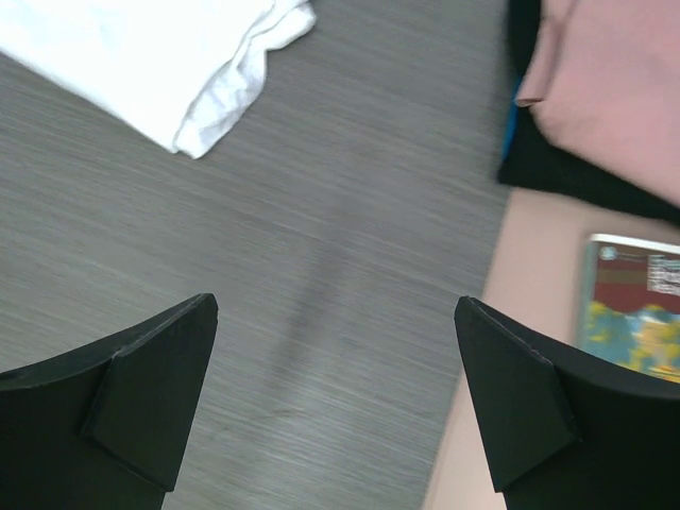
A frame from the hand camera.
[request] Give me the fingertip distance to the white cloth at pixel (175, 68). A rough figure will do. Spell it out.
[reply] Twenty-eight centimetres.
